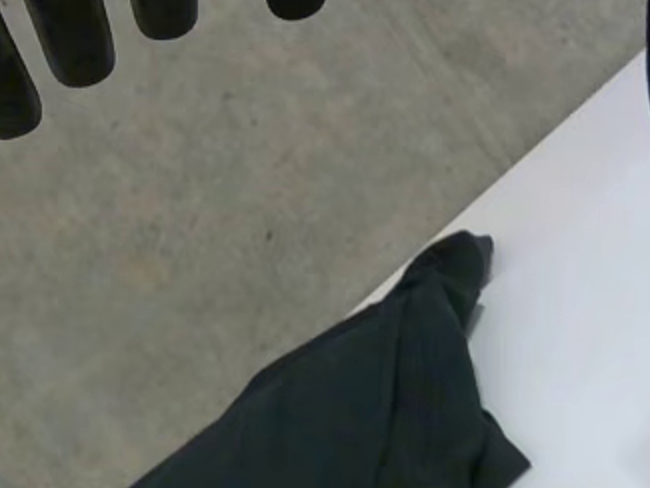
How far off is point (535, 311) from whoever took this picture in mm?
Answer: 462 millimetres.
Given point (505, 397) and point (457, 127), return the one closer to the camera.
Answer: Point (505, 397).
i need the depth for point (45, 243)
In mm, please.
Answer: 646 millimetres.
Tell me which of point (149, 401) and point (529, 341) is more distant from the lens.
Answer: Point (149, 401).
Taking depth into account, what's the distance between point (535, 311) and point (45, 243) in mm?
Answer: 401 millimetres.
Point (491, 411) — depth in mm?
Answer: 404 millimetres.
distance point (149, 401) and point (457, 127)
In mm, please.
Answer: 366 millimetres.
